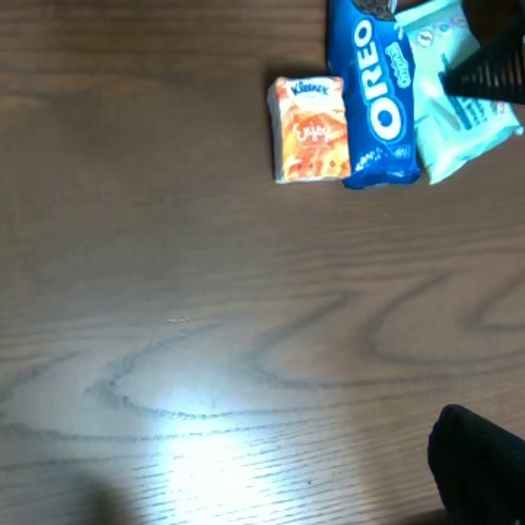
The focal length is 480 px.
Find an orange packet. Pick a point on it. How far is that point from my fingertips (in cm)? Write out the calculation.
Where the fingertips would meet: at (198, 431), depth ≈ 9.5 cm
Orange packet: at (305, 99), depth ≈ 33.6 cm
Ahead = object depth - fingertip depth = 33.6 - 9.5 = 24.1 cm
Right of the fingertips ≈ 7.4 cm
Down from the fingertips ≈ -15.0 cm
Total distance = √(ahead² + right² + down²) = √(24.1² + 7.4² + (-15.0)²) = 29.3 cm
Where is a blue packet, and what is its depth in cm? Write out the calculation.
Pixel: (369, 53)
Edge pixels: (343, 94), (412, 90)
Size in pixels = √((412 - 343)² + (94 - 90)²) = 69 px
Actual size ≈ 4.8 cm
Depth = focal length × actual size / size in pixels = 480 × 4.8 / 69 = 33.4 cm
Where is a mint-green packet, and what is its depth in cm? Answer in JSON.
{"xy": [464, 126], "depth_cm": 34.9}
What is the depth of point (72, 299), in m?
0.352
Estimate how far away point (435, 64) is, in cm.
35.0
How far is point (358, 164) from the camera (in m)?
0.352
